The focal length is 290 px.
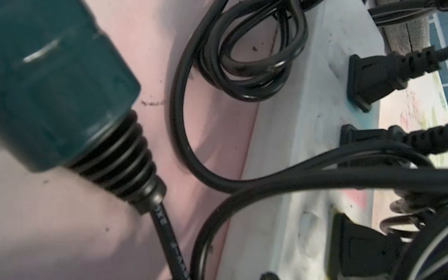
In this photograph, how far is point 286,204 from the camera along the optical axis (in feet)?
0.360

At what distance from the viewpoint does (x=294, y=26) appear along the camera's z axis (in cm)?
13.1

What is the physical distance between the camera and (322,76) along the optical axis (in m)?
0.132

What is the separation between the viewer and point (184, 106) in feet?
0.354

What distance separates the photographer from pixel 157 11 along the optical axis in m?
0.100

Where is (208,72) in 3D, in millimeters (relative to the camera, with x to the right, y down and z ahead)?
(-6, -25, 110)

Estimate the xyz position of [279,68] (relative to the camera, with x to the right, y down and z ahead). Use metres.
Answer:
(0.022, -0.026, 0.111)

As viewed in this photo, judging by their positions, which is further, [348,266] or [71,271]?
[348,266]

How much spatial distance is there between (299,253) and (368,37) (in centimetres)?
13.0

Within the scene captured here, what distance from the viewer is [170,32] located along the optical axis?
0.104m

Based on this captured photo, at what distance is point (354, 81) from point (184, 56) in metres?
0.093

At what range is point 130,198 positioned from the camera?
83 millimetres

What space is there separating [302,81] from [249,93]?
1.06 inches

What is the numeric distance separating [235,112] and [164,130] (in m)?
0.037

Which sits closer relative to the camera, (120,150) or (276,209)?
(120,150)

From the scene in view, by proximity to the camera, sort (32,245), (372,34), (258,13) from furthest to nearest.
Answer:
1. (372,34)
2. (258,13)
3. (32,245)

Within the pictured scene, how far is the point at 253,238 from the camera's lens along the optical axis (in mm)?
111
